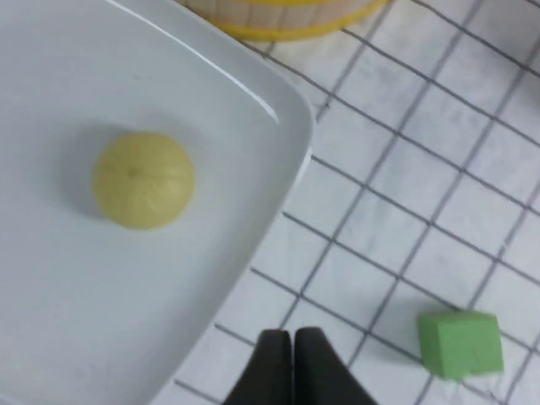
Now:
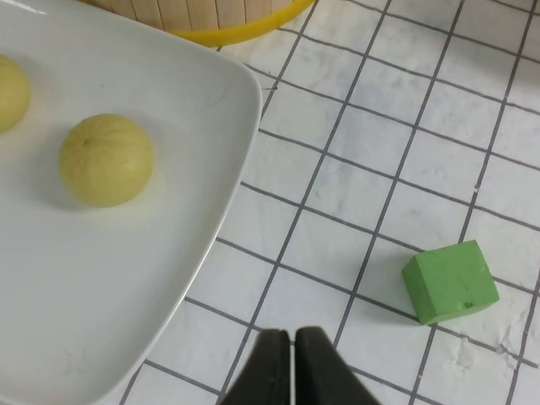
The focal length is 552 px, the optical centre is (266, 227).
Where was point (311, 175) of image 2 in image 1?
[347, 208]
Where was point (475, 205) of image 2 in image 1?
[500, 260]
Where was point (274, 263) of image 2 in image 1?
[297, 295]
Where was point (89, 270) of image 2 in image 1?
[115, 291]
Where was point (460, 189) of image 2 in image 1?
[489, 242]
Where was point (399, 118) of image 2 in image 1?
[448, 158]
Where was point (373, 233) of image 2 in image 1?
[397, 276]
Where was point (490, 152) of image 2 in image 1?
[528, 208]
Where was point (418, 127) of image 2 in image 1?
[465, 171]
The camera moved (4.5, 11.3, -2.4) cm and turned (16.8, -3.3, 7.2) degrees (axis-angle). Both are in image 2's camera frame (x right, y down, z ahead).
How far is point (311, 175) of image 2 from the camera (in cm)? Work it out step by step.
Match in image 1: (347, 208)
Lens distortion: small
Corrected for the turn = (347, 208) rotated by (-16.8, 3.3, -7.2) degrees = (390, 361)
Disparity in y = 361 - 175 = 186 px
Pixels from centre = 361 - 227 = 134 px
Depth = (focal length * move down - pixels from centre * move ahead) / disparity = (552 * 11.3 - 134 * (-2.4)) / 186 = (6237.6 - (-321.6)) / 186 = 6559.2 / 186 = 35.3 cm
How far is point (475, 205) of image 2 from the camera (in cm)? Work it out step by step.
Match in image 1: (500, 260)
Lens distortion: small
Corrected for the turn = (500, 260) rotated by (-16.8, 3.3, -7.2) degrees = (566, 398)
Disparity in y = 398 - 205 = 193 px
Pixels from centre = 398 - 227 = 171 px
Depth = (focal length * move down - pixels from centre * move ahead) / disparity = (552 * 11.3 - 171 * (-2.4)) / 193 = (6237.6 - (-410.4)) / 193 = 6648 / 193 = 34.4 cm
